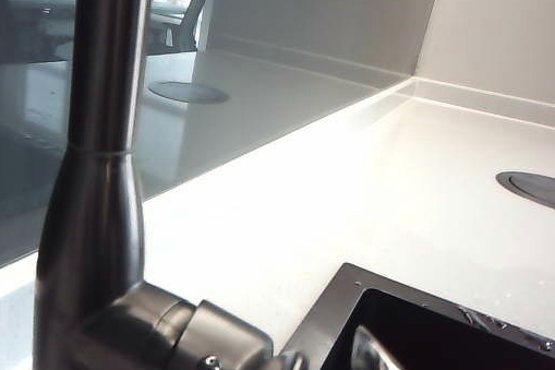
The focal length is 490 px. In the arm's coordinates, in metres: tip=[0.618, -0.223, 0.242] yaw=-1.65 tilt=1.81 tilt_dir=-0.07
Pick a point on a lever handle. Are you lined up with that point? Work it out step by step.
Lever handle: at (206, 362)
Spot straight below the gripper: below the picture
Gap right in the picture ≈ 0.009 m
Gap up in the picture ≈ 0.054 m
Picture right, in the arm's axes = (cos(yaw), sin(yaw)) = (cos(-1.65), sin(-1.65)) = (-0.079, -0.997)
Picture up, in the arm's axes = (-sin(yaw), cos(yaw)) = (0.997, -0.079)
Move = gap right · picture right + gap up · picture up = 0.009 · (-0.079, -0.997) + 0.054 · (0.997, -0.079) = (0.053, -0.013) m
Goal = tip + move = (0.618, -0.223) + (0.053, -0.013) = (0.671, -0.236) m
Distance to move = √(0.053² + (-0.013)²) = 0.055 m
Lined up (within 0.02 m)? 0.055 ≥ 0.02, so no
